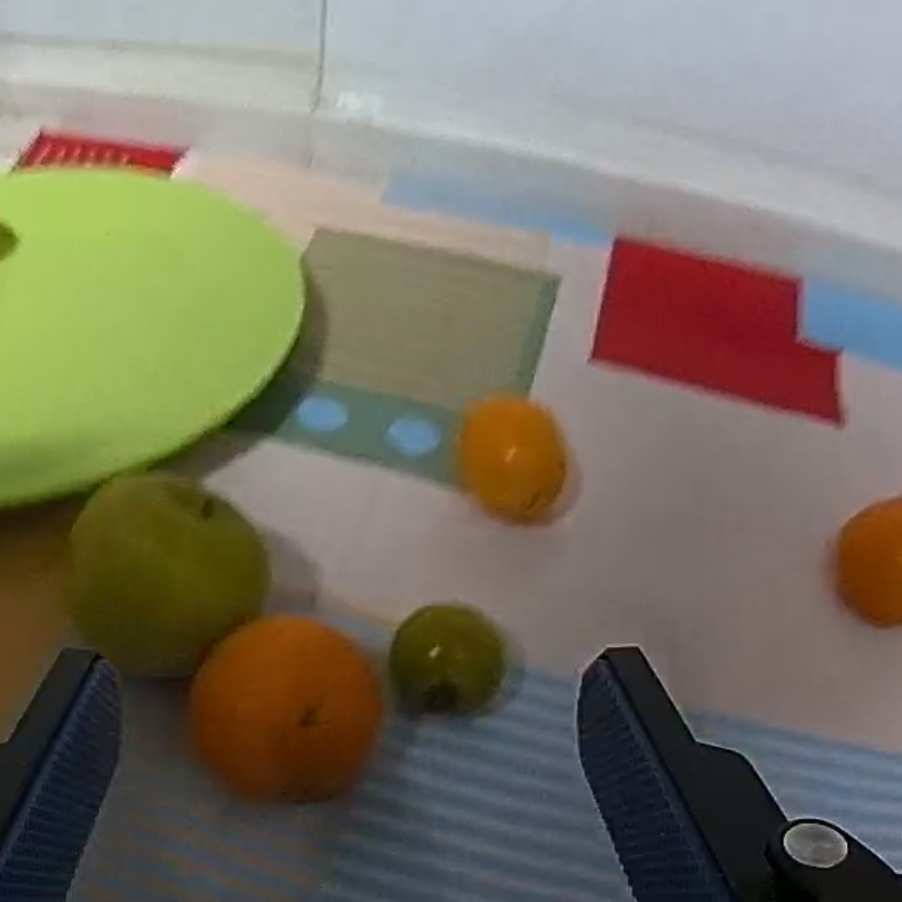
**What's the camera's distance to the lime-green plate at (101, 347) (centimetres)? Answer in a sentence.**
The camera is separated from the lime-green plate at (101, 347) by 31.9cm.

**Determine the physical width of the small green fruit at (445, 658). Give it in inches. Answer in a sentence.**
Edge to edge, the small green fruit at (445, 658) spans 1.2in.

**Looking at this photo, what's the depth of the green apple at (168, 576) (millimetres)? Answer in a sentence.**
The depth of the green apple at (168, 576) is 196mm.

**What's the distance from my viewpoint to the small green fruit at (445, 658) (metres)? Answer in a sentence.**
From the viewpoint of this photo, the small green fruit at (445, 658) is 0.205m away.

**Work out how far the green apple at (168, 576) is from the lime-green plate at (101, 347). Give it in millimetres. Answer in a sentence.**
A straight line from the green apple at (168, 576) to the lime-green plate at (101, 347) would be 146mm long.

